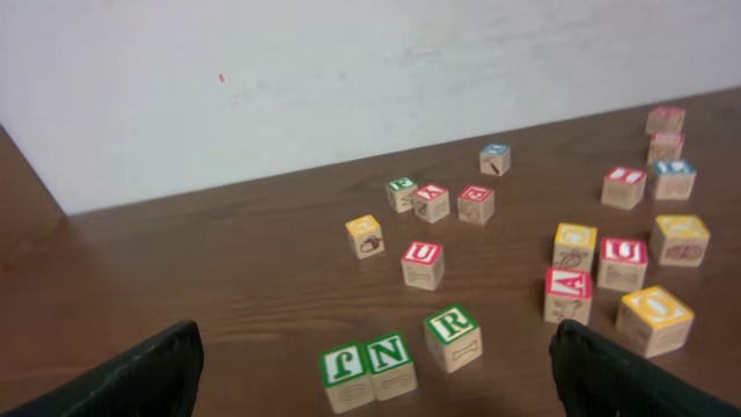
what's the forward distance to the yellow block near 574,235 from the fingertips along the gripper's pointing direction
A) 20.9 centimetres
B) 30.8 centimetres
A
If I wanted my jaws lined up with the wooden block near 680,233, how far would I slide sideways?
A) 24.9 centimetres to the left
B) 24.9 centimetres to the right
B
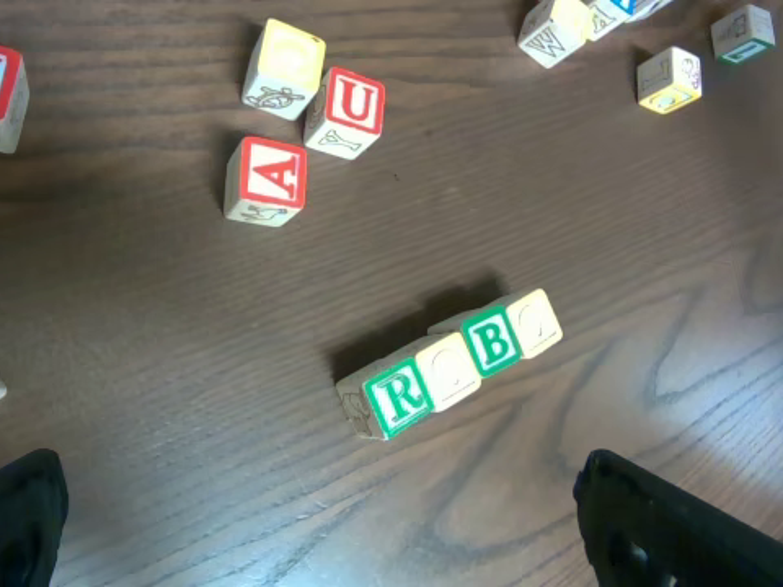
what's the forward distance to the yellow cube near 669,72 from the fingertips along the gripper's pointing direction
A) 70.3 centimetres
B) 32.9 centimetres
B
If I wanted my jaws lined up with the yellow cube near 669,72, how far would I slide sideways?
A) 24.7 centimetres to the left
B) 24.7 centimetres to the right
B
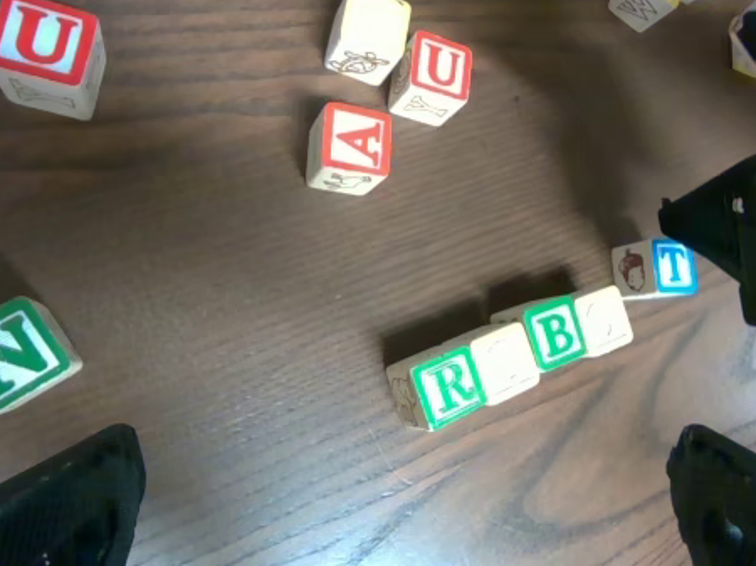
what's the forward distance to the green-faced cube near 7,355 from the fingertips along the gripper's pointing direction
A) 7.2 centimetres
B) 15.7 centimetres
A
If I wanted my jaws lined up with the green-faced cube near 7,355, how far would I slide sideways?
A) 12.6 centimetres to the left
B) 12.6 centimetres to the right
A
